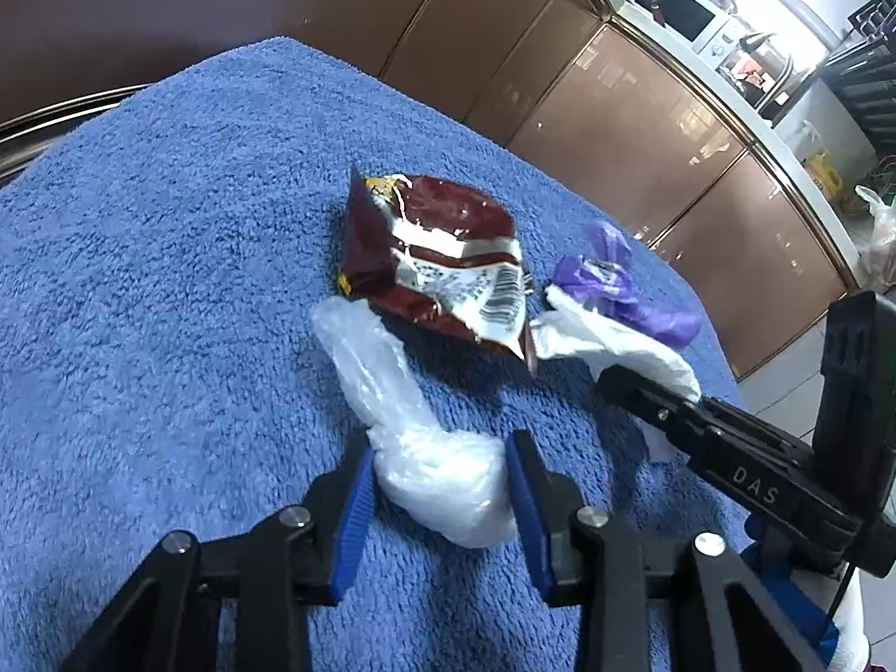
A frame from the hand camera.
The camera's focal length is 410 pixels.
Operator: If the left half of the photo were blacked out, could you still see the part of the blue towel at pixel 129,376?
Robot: no
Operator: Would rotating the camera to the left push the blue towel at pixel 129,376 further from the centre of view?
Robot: no
